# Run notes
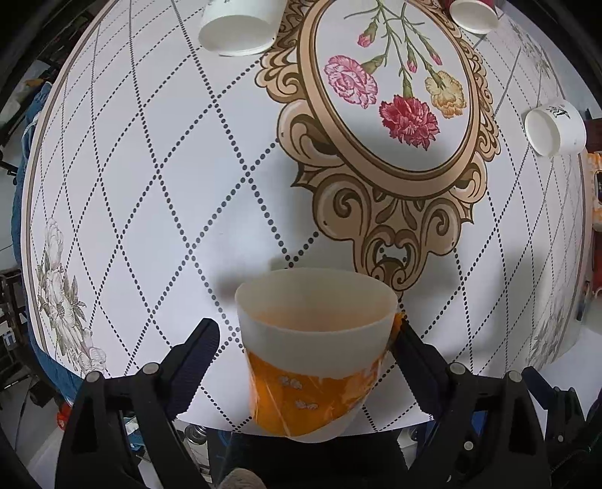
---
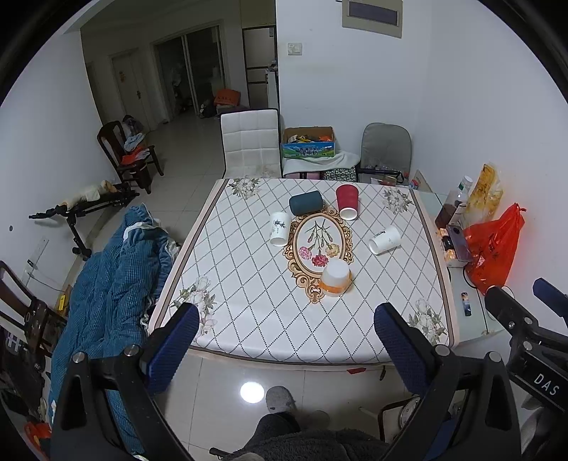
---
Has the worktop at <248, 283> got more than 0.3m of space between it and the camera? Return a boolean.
True

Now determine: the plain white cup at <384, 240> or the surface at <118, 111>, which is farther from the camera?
surface at <118, 111>

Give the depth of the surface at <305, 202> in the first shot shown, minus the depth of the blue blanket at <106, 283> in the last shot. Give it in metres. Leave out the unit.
-0.758

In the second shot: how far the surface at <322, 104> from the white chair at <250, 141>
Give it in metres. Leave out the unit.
0.562

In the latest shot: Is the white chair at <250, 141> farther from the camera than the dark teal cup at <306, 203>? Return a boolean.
True

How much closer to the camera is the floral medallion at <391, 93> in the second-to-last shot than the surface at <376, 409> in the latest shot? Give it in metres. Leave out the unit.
0.703

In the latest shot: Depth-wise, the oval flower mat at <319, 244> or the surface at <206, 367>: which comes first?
oval flower mat at <319, 244>

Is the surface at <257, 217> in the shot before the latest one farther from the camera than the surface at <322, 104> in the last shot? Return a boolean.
False

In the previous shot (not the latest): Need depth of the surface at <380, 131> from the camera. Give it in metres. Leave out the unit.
0.131

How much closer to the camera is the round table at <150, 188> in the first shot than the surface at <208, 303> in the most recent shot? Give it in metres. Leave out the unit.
0.418

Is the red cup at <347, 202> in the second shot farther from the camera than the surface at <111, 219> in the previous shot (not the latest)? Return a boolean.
True

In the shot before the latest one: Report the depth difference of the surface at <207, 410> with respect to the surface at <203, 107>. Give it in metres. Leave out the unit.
0.029

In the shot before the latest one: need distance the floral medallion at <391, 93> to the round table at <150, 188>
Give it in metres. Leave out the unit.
0.183

